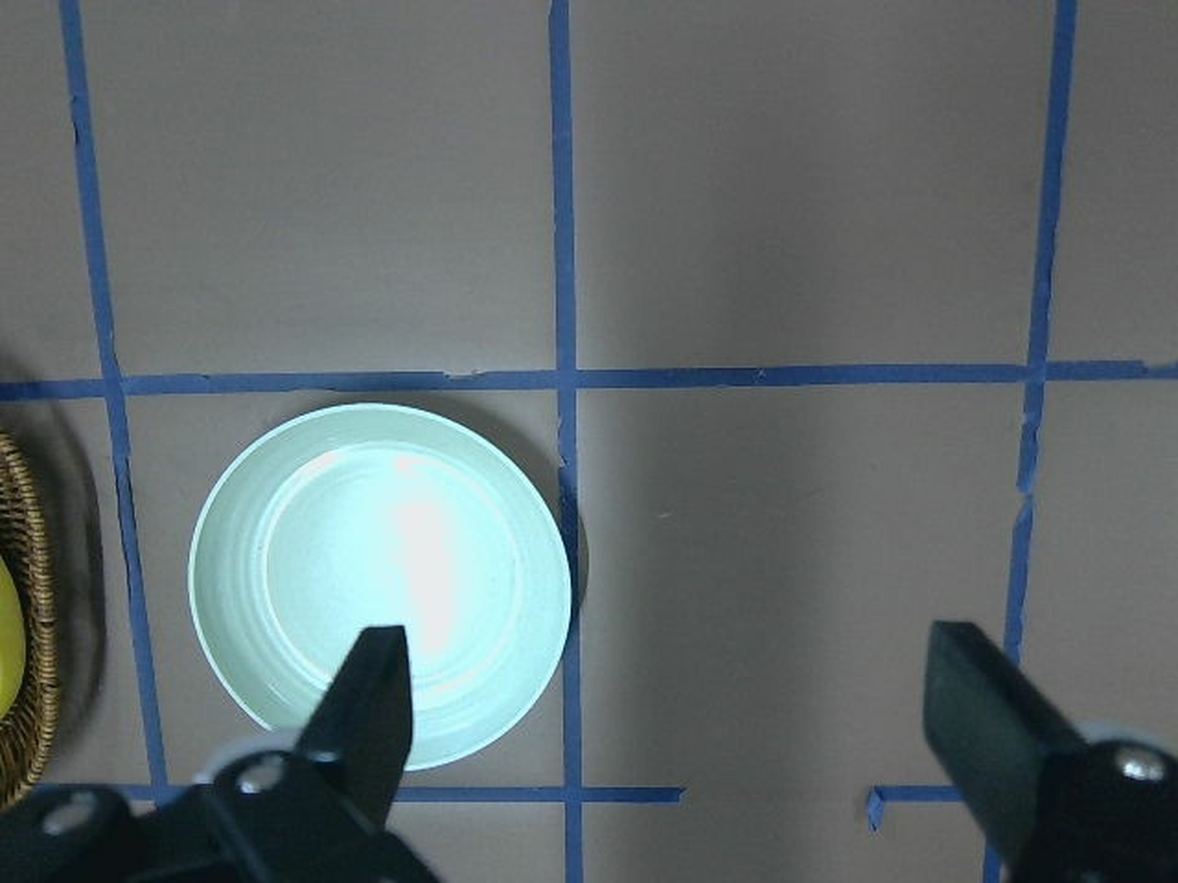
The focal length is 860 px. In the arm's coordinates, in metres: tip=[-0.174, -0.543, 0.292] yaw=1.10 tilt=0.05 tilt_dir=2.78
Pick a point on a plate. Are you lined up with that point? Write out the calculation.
Plate: at (361, 516)
Going straight down, the gripper lands at: (641, 424)
Error right in the image ≈ -0.148 m
Error up in the image ≈ -0.046 m
Image right, in the arm's axes = (cos(yaw), sin(yaw)) = (cos(1.10), sin(1.10)) = (0.454, 0.891)
Image up, in the arm's axes = (-sin(yaw), cos(yaw)) = (-0.891, 0.454)
Move = error right × image right + error up × image up = -0.148 × (0.454, 0.891) + (-0.046) × (-0.891, 0.454) = (-0.026, -0.153) m
Goal = tip + move = (-0.174, -0.543) + (-0.026, -0.153) = (-0.200, -0.696) m
Distance to move = √((-0.026)² + (-0.153)²) = 0.155 m
Lined up (within 0.02 m)? 0.155 ≥ 0.02, so no
